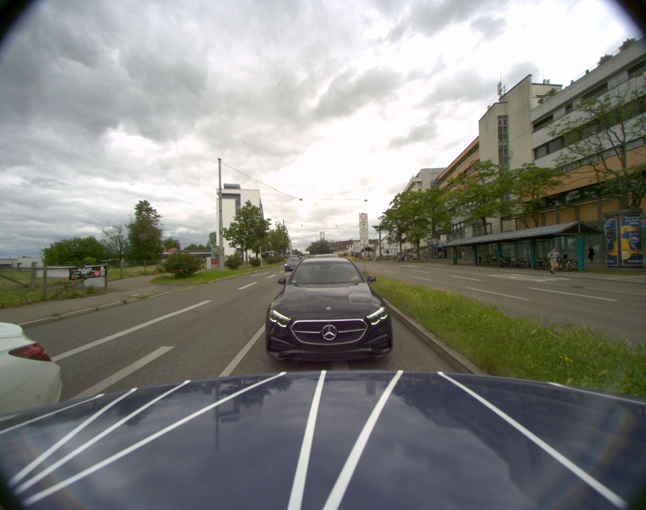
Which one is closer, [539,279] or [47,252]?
[539,279]

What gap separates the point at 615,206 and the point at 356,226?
2674 centimetres

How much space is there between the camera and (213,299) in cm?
942

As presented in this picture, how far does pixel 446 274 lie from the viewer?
18993mm

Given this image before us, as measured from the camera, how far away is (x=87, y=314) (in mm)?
6960

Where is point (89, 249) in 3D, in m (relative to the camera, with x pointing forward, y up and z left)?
(38.07, 1.26, 39.48)

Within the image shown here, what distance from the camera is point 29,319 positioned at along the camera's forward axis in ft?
21.0

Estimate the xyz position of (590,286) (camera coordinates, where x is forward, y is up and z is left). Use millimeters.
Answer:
(11889, -1533, -13942)

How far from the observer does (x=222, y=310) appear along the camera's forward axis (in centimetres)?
728

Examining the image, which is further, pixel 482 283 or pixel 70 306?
pixel 482 283

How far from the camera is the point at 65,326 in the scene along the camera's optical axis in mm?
6072

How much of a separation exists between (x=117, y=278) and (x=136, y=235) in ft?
121

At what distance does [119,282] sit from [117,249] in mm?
39229

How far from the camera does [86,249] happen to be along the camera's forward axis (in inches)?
1497

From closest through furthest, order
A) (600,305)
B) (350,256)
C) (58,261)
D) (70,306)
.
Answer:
(600,305) → (70,306) → (58,261) → (350,256)

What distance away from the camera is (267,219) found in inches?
1183

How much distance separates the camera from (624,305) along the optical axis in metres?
7.74

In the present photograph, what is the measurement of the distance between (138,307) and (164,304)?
754 millimetres

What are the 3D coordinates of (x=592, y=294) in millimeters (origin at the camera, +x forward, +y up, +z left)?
(9766, -1598, -11540)

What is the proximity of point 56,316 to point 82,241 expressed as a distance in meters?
45.2

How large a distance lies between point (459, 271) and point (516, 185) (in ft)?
30.6

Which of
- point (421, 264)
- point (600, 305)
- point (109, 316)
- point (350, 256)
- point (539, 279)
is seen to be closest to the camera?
point (109, 316)

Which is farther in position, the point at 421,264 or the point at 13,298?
the point at 421,264
